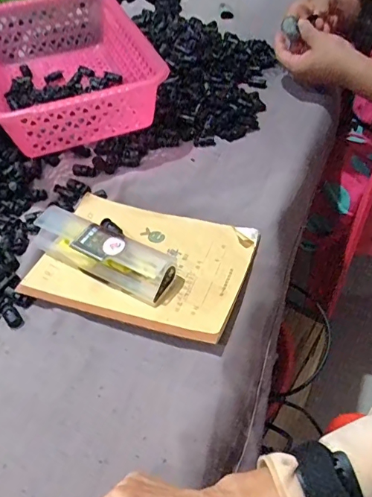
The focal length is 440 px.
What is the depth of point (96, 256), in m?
0.427
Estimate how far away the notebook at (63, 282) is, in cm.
45.4
